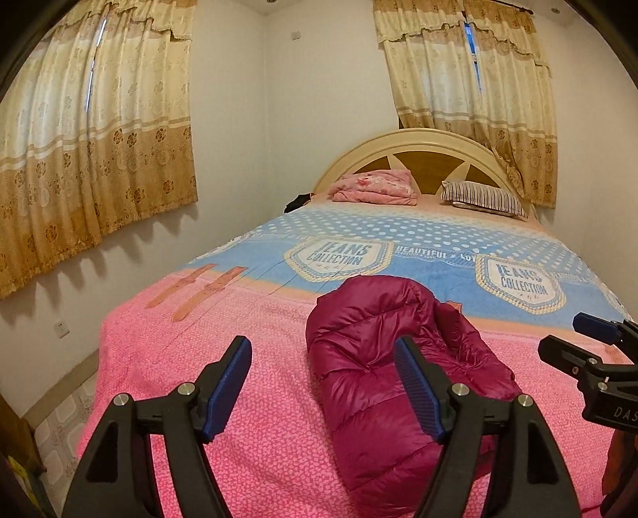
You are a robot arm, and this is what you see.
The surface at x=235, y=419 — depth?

0.270m

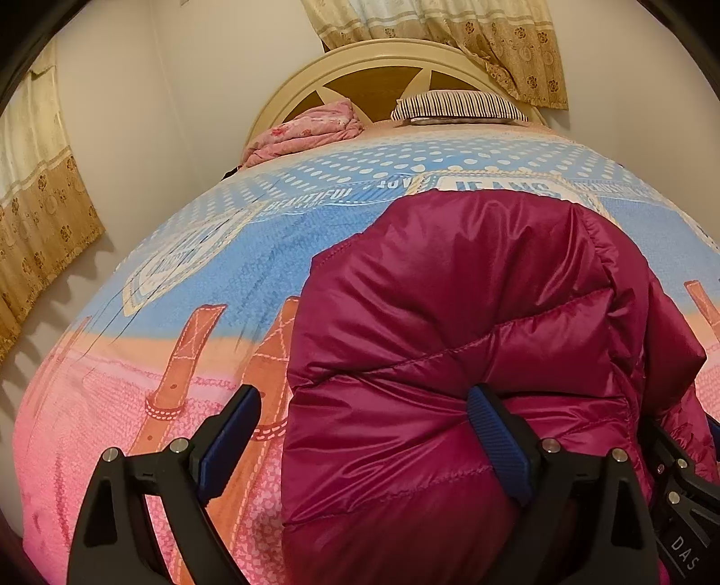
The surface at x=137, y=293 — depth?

0.373m

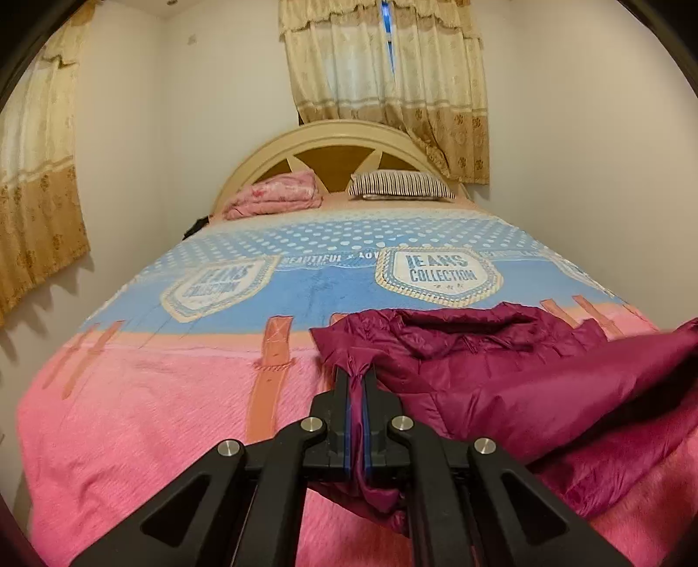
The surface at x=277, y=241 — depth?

0.891m

